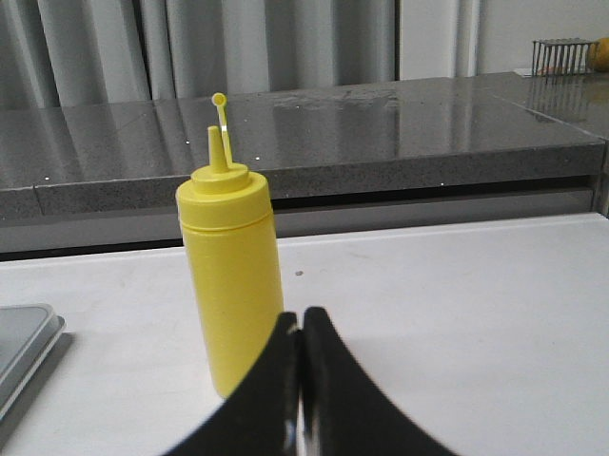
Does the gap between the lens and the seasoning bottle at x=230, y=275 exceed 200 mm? Yes.
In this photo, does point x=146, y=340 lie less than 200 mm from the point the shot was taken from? No.
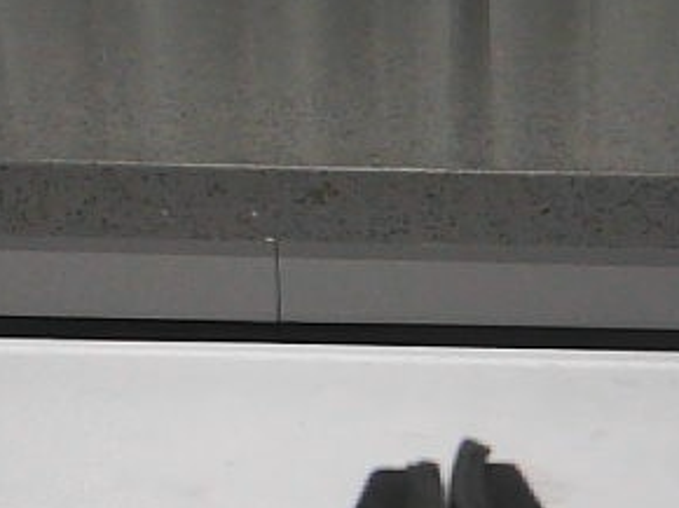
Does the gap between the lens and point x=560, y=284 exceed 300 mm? Yes.
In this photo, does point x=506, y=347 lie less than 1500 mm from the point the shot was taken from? Yes.
